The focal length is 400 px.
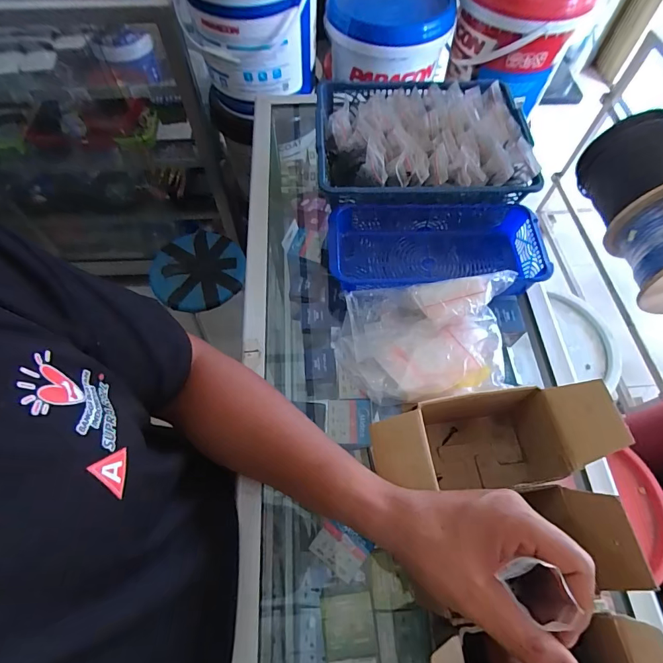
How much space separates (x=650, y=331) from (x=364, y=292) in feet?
6.396

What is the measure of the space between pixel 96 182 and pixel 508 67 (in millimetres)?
1408

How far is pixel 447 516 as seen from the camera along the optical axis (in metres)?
0.263

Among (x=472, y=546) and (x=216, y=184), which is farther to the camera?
(x=216, y=184)

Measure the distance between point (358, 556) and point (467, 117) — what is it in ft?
1.983

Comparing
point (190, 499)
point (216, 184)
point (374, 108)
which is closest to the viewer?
point (190, 499)

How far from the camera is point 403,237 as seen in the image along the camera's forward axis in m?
0.568

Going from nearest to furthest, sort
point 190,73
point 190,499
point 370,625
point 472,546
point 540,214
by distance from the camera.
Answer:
1. point 472,546
2. point 190,499
3. point 370,625
4. point 190,73
5. point 540,214

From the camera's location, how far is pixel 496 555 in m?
0.242

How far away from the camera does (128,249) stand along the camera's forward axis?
151.2 cm

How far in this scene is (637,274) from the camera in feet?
3.919

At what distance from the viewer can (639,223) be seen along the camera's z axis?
1172 millimetres

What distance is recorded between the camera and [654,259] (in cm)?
111.9

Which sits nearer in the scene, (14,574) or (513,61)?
(14,574)

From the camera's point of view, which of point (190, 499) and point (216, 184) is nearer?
point (190, 499)

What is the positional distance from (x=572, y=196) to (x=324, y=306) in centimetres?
176.1

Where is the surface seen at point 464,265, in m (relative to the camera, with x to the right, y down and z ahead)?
(0.187, -0.094, 0.558)

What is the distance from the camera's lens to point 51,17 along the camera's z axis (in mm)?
1111

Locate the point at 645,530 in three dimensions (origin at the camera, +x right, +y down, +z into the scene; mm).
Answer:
(576, 366, 726)

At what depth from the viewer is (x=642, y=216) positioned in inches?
45.74

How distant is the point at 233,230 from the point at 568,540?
60.24 inches

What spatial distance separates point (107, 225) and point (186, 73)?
2.330 ft

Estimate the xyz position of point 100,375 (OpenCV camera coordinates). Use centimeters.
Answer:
(-15.5, 3.0, 26.6)
